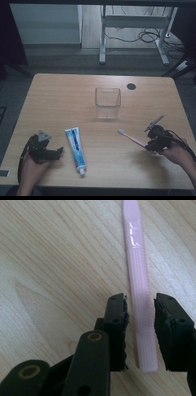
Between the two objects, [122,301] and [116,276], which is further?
[116,276]

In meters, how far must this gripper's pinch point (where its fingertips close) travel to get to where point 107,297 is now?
0.03

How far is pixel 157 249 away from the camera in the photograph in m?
0.12

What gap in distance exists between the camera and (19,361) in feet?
0.45

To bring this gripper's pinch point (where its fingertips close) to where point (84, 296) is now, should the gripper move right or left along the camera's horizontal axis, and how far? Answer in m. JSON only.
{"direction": "left", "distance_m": 0.035}

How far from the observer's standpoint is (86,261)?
130 mm

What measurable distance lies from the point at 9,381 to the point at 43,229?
10.9 centimetres

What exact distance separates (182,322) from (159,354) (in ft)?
0.21

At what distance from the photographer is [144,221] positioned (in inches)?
4.84

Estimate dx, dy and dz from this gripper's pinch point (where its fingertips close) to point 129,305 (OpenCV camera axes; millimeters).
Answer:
(-3, -4, 16)

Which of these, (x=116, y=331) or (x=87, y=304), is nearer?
(x=116, y=331)

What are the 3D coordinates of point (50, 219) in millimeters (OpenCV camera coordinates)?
(-33, -56, 134)

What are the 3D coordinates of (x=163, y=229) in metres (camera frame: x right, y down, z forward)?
(0.047, -0.049, 0.121)

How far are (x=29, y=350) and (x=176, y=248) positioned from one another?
0.424ft

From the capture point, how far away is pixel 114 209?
0.13 meters

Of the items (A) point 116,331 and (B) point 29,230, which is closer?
(A) point 116,331

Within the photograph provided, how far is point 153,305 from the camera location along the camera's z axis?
0.402 feet

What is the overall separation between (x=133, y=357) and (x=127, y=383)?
20 mm

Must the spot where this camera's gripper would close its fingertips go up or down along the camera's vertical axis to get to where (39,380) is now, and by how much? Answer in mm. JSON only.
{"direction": "down", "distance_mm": 16}

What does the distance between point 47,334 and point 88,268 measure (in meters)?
0.06

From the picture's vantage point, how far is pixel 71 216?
0.432 ft

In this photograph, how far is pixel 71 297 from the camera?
5.19 inches

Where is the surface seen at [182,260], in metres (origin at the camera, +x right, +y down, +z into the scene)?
(0.060, -0.027, 0.119)

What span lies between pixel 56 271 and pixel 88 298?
0.03 m

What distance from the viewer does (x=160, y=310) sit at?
0.276ft
